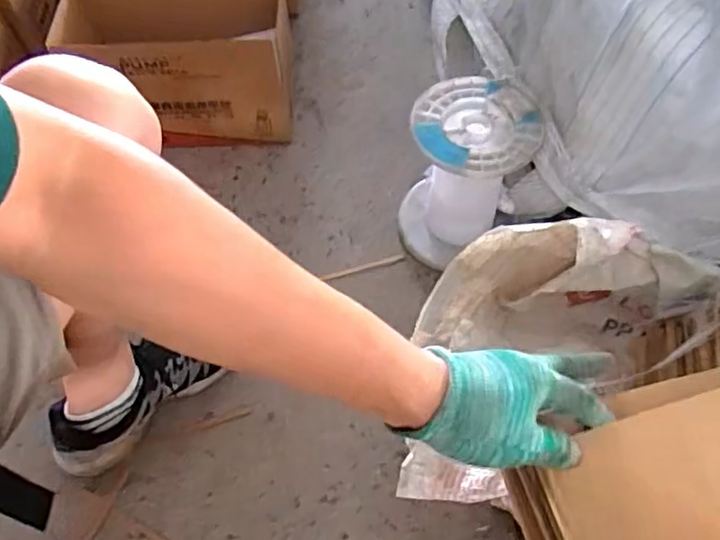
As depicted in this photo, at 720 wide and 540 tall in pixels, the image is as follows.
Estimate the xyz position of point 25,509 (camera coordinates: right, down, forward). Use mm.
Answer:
(-270, 194, 504)

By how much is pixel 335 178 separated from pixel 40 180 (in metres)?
0.752

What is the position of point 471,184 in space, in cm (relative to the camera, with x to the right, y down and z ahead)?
(16.4, -12.6, 92.4)

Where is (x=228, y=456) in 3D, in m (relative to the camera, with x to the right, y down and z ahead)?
(-0.172, 0.244, 0.814)

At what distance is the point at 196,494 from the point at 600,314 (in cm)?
55.0

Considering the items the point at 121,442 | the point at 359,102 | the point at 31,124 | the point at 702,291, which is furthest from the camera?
the point at 359,102

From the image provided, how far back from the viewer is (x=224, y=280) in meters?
0.341

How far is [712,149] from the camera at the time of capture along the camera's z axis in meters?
0.651

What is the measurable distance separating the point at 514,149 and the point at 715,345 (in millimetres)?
321

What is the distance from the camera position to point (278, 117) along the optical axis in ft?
3.347

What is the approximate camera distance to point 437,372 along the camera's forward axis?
1.235ft

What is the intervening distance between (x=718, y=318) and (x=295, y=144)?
27.92 inches

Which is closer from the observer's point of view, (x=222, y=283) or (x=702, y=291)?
(x=222, y=283)

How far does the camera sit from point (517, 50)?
85.4cm

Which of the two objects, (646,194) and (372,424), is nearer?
(646,194)

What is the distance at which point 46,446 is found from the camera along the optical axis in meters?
0.832

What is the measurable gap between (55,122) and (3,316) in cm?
22.4

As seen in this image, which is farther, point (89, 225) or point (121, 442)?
point (121, 442)

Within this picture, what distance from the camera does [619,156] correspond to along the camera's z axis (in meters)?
0.731

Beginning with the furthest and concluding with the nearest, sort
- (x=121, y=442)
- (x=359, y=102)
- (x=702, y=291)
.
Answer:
(x=359, y=102) → (x=121, y=442) → (x=702, y=291)

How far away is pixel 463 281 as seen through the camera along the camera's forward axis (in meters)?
0.757

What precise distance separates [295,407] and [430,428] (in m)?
0.502

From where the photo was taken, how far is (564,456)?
39.1 centimetres
